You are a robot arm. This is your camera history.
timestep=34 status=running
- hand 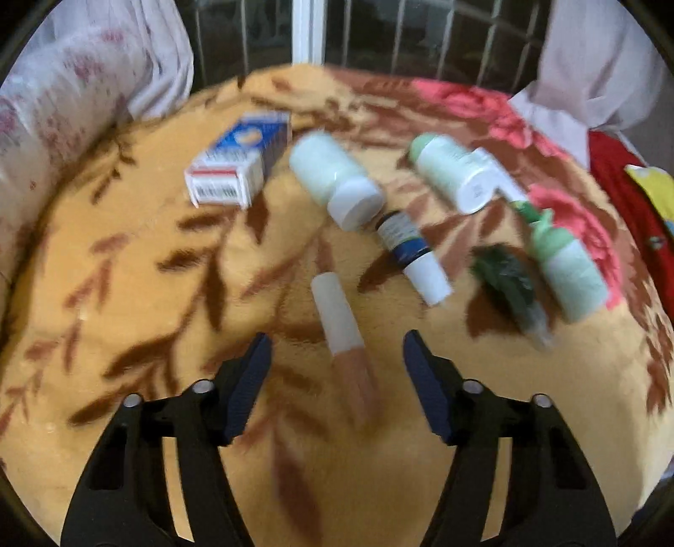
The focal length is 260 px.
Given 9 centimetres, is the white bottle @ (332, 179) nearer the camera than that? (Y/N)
N.
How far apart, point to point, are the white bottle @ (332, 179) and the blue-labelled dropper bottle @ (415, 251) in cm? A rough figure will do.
7 centimetres.
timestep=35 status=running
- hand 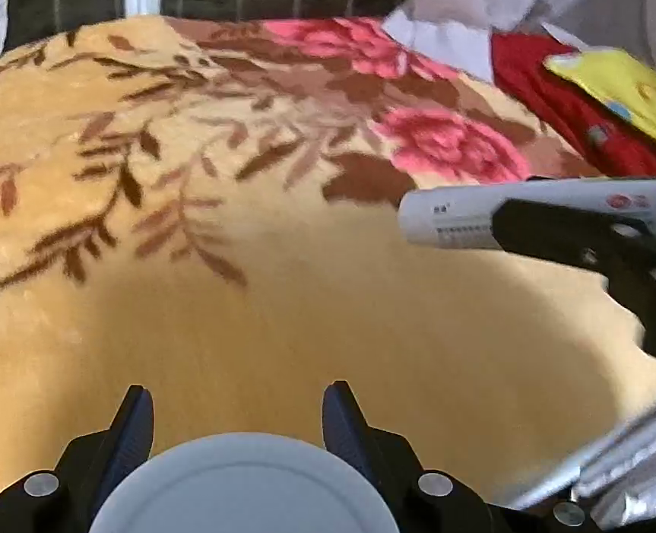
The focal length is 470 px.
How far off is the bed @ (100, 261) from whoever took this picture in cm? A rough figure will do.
27 centimetres.
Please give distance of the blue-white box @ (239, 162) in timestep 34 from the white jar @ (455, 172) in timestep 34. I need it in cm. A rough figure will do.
16 centimetres.
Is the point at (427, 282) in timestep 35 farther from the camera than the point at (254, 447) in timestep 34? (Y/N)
Y.
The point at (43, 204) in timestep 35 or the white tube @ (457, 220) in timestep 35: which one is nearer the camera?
The white tube @ (457, 220) in timestep 35.
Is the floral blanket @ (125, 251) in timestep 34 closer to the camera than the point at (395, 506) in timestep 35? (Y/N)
N.
